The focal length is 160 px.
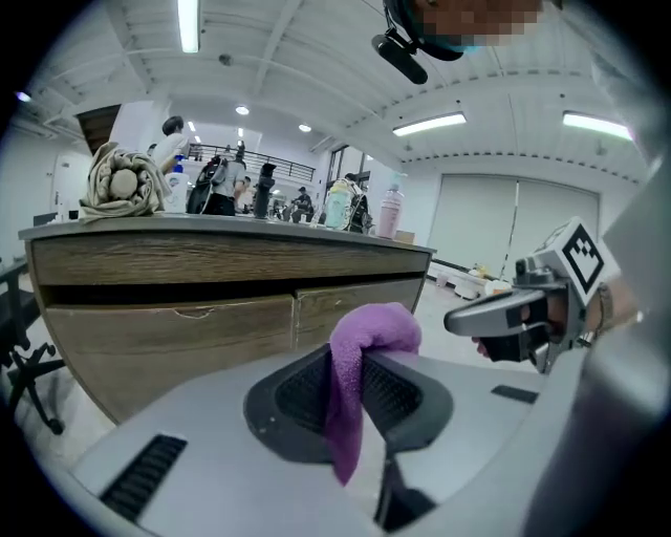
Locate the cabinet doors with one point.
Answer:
[179, 337]

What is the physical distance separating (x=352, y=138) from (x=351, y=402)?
152.82 inches

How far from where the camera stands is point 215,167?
53.48 inches

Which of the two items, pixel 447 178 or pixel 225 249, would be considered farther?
pixel 447 178

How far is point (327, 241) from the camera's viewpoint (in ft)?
0.68

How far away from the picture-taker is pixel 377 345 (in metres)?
0.09

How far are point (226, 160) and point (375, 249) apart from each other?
83.23 inches

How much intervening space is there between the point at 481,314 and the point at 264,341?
0.26 meters

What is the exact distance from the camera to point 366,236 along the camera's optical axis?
241 mm

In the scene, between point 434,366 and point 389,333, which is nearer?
point 434,366

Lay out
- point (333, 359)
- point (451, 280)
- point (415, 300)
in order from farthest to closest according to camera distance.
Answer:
point (451, 280), point (415, 300), point (333, 359)

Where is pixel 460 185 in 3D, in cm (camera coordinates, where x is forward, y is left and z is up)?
(278.5, -272.5, 181.9)

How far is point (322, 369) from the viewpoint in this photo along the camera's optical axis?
0.273ft

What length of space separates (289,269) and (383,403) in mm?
163

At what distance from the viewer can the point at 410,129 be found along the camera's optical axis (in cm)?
187.6

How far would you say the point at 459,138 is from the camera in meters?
2.01

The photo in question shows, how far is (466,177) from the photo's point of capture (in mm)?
2663

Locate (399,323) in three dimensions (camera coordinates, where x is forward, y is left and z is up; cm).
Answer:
(9.6, -4.0, -3.7)
